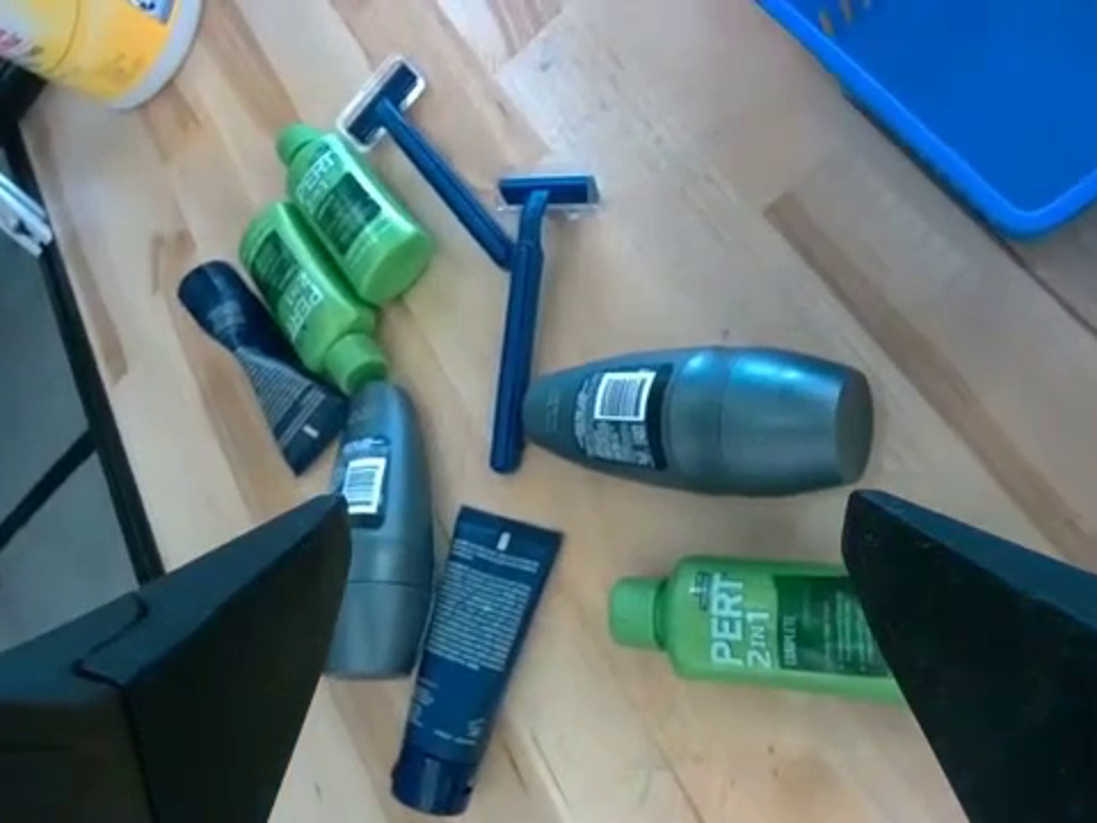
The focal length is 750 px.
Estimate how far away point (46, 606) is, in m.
1.798
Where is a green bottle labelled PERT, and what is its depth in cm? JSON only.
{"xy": [323, 316], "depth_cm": 30.9}
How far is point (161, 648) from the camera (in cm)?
6.3
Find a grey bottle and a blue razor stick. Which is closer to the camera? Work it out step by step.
Grey bottle: at (714, 421), depth ~ 20.9 cm
Blue razor stick: at (373, 117), depth ~ 33.5 cm
Comparison: 20.9 < 33.5
Closer: grey bottle
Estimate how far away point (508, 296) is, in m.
0.281
